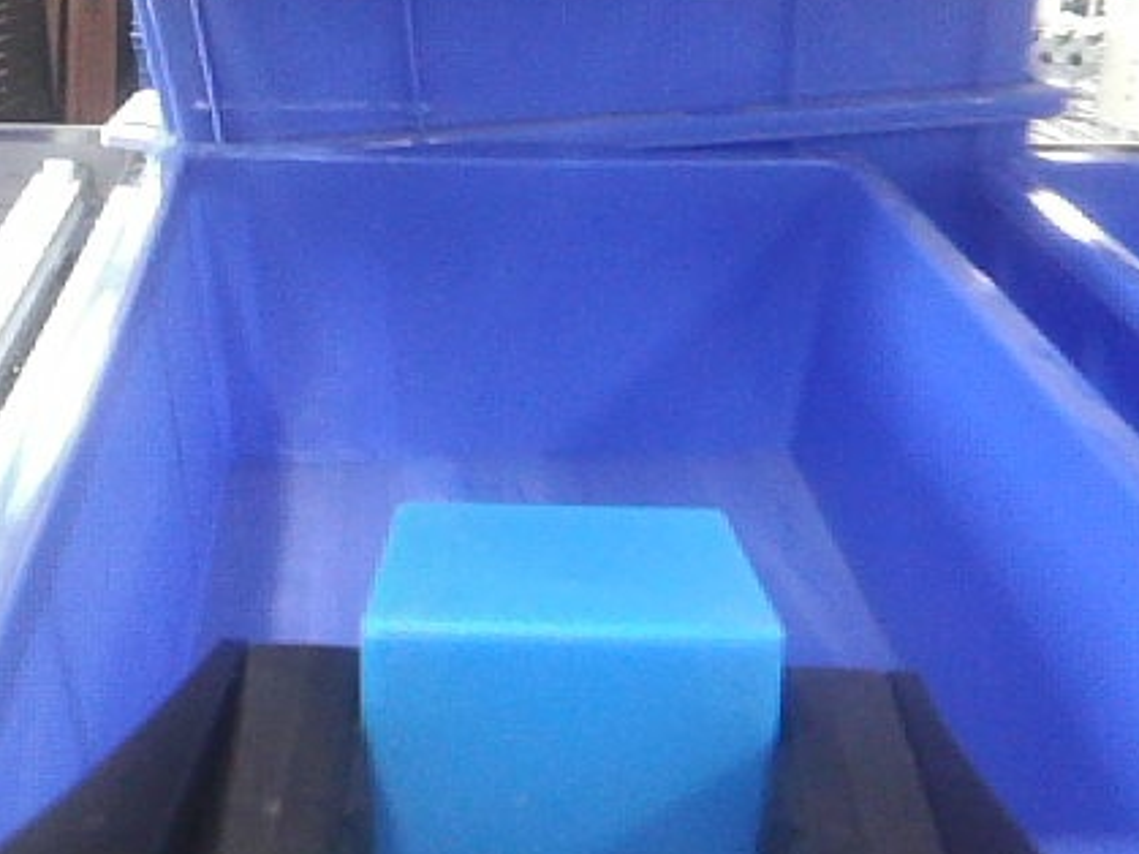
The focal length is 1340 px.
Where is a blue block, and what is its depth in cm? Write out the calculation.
Pixel: (574, 662)
Edge pixels: (373, 747), (767, 747)
Size in pixels = 767 - 373 = 394 px
Actual size ≈ 3.2 cm
Depth = focal length · actual size / size in pixels = 1340 · 3.2 / 394 = 10.9 cm
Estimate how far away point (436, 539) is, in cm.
12.4
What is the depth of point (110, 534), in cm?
44.4
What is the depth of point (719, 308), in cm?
69.7
